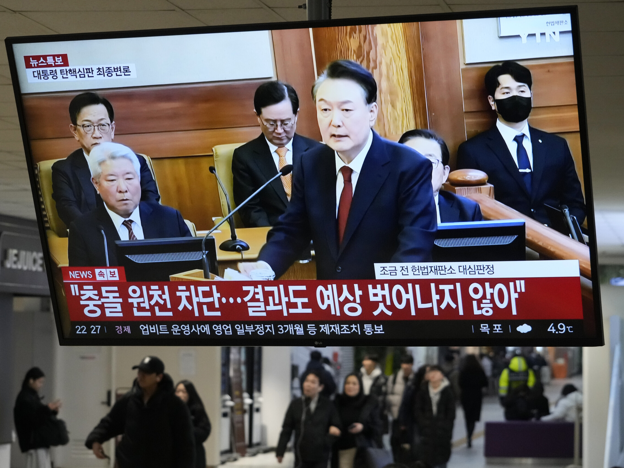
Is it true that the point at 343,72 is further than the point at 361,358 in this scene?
No

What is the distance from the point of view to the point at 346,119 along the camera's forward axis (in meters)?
5.61

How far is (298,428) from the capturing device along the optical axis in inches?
614

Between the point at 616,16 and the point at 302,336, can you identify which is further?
the point at 616,16

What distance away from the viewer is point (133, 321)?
20.2ft

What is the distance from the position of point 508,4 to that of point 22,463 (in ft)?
55.4

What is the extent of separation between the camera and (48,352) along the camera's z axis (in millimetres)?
23527

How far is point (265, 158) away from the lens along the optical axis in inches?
226

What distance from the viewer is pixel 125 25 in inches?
318

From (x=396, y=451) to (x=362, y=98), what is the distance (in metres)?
13.8

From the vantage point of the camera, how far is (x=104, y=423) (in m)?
12.0

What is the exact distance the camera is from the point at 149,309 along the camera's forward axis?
6.11m

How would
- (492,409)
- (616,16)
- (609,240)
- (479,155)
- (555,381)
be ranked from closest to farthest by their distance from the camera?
(479,155) → (616,16) → (609,240) → (492,409) → (555,381)

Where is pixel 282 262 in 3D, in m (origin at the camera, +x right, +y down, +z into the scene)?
(-0.10, 0.10, 5.82)

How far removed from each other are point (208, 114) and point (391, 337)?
997 millimetres

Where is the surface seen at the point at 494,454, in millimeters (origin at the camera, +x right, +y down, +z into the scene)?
(2695, 3247, 24535)

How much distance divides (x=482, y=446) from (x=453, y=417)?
31.7ft

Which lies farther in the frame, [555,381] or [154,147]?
[555,381]

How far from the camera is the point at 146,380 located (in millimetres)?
11475

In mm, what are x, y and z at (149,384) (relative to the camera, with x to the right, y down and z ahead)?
(-1129, 1044, 11522)

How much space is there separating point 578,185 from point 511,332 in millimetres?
575

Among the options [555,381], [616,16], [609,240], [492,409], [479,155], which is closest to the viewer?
[479,155]

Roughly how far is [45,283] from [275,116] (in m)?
15.7
